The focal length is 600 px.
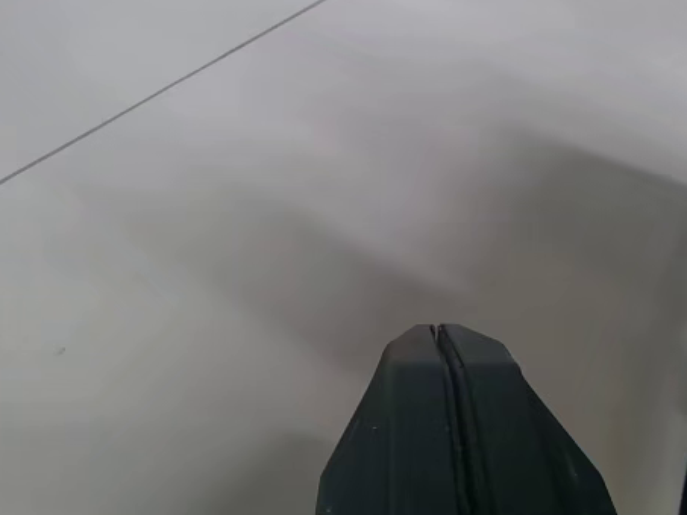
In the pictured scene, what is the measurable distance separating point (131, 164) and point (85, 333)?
0.054 metres

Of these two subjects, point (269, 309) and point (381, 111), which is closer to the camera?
point (269, 309)

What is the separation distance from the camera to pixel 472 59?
0.237 meters

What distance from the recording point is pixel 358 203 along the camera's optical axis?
0.168 meters

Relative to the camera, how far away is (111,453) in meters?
0.108

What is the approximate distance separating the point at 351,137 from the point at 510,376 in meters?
0.129

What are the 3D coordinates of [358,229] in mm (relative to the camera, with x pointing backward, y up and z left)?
(-162, 7, -4)

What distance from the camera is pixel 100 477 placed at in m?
0.105

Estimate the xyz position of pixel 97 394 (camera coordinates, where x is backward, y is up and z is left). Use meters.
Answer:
(-0.116, -0.027, 0.047)

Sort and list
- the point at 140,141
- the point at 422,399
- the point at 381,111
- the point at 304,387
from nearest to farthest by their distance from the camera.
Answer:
1. the point at 422,399
2. the point at 304,387
3. the point at 140,141
4. the point at 381,111

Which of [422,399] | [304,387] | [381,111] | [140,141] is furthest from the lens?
[381,111]

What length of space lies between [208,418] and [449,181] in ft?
0.340

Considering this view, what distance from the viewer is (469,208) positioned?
0.176m

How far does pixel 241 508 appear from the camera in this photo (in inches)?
4.13

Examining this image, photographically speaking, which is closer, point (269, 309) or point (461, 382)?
point (461, 382)

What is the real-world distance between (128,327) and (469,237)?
9.2 centimetres

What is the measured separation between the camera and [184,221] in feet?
0.497

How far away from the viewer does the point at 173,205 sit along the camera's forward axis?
15.5cm

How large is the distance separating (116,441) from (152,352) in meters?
0.021

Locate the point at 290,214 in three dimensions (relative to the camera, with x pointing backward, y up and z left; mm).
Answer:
(-160, 11, 14)

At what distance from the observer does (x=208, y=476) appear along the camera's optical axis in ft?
0.355

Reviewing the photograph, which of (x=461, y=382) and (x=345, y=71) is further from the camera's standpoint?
(x=345, y=71)

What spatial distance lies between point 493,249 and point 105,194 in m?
0.103
